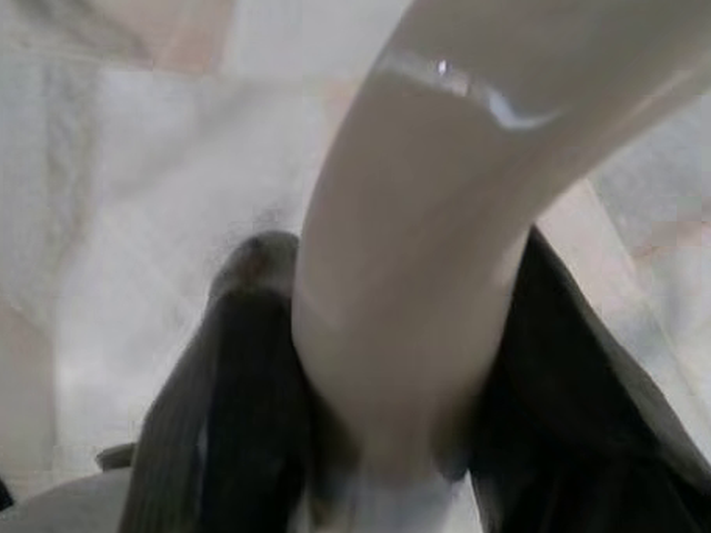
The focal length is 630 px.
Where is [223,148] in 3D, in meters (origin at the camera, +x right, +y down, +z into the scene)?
(-0.145, -0.130, 0.683)

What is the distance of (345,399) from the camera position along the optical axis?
62 mm

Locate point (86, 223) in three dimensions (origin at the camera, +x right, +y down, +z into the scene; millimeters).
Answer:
(-293, -47, 667)

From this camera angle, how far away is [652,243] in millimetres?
719

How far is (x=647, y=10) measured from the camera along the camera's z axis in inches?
2.50

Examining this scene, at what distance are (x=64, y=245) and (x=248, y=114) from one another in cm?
24.7

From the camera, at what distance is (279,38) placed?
70.1 cm

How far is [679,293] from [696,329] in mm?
42

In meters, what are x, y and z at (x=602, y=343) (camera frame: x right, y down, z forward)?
(0.024, 0.007, 0.063)

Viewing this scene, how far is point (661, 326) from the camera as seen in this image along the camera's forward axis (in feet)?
2.337

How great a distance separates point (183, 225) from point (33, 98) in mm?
225

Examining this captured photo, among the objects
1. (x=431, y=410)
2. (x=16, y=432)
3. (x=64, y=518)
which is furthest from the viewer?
(x=16, y=432)

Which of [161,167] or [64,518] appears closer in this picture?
[64,518]

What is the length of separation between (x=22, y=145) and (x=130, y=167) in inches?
4.91

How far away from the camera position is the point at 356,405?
0.062 m

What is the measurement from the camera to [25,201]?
666 millimetres

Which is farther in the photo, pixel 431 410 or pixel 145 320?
pixel 145 320

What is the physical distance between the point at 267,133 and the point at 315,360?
0.651m

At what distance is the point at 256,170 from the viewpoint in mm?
682

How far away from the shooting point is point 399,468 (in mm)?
67

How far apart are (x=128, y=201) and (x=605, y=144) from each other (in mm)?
660

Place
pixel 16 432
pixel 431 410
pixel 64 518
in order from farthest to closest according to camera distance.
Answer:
pixel 16 432
pixel 64 518
pixel 431 410
